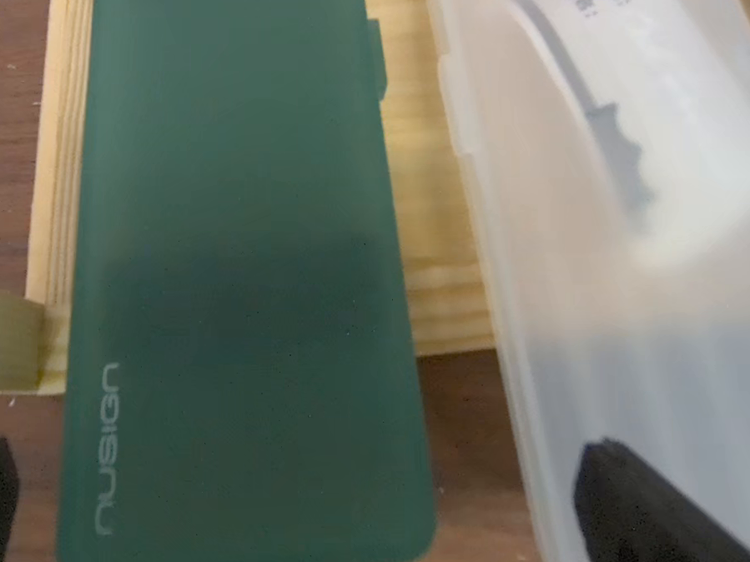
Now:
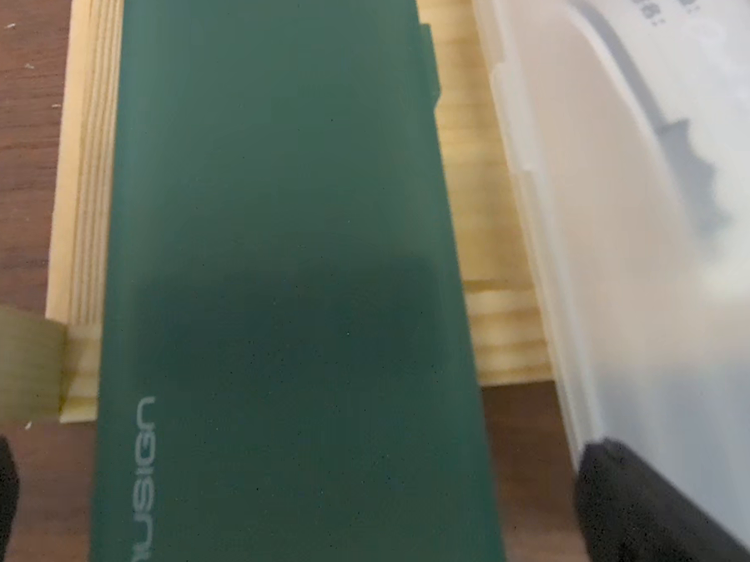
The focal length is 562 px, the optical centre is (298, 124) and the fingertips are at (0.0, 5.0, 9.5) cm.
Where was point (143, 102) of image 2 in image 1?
[112, 97]
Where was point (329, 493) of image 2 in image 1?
[276, 447]
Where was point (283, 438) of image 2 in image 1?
[236, 399]
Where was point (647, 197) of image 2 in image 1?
[579, 176]
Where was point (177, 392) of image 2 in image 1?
[140, 360]
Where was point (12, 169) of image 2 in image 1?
out of view
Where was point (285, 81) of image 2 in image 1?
[244, 75]
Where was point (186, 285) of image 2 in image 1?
[149, 263]
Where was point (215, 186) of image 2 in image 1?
[178, 173]
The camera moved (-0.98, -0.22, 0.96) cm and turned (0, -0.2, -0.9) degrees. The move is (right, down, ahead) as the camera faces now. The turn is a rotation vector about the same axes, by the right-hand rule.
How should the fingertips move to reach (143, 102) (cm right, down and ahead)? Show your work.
In image 1: (112, 97)
Lens distortion: small
With the camera's turn undone = (112, 97) rotated by (0, 0.2, 0.9) degrees = (115, 94)
Shift in x = 115 − 143 = -28 px
Pixels from centre = 115 − 298 = -183 px
Depth = (focal length × move right − pixels from centre × move ahead) ÷ shift = (562 × (-0.98) − (-183) × 0.96) ÷ (-28) = (-550.76 − (-175.68)) ÷ (-28) = -375.08 ÷ (-28) = 13.4 cm
Right of the camera = (x − centre x) × depth ÷ focal length = (143 − 298) × 13.4 ÷ 562 = -3.7 cm
Down from the camera = (y − centre y) × depth ÷ focal length = (102 − 124) × 13.4 ÷ 562 = -0.5 cm
From the fingertips = (right, down, depth) − fingertips = (-3.7, -0.5, 13.4) − (0.0, 5.0, 9.5) = (-3.7, -5.5, 3.9) cm
Would the fingertips close on that exact spot? no
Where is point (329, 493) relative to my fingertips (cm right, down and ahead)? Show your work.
In image 1: (276, 447)
Lens distortion: small
With the camera's turn undone = (276, 447) rotated by (0, 0.2, 0.9) degrees = (273, 447)
Shift in x = 273 − 329 = -56 px
Pixels from centre = 273 − 298 = -25 px
Depth = (focal length × move right − pixels from centre × move ahead) ÷ shift = (562 × (-0.98) − (-25) × 0.96) ÷ (-56) = (-550.76 − (-24)) ÷ (-56) = -526.76 ÷ (-56) = 9.4 cm
Right of the camera ≈ 0.5 cm
Down from the camera ≈ 5.8 cm
From the fingertips = (right, down, depth) − fingertips = (0.5, 5.8, 9.4) − (0.0, 5.0, 9.5) = (0.5, 0.8, -0.1) cm
Would the fingertips close on that exact spot? yes
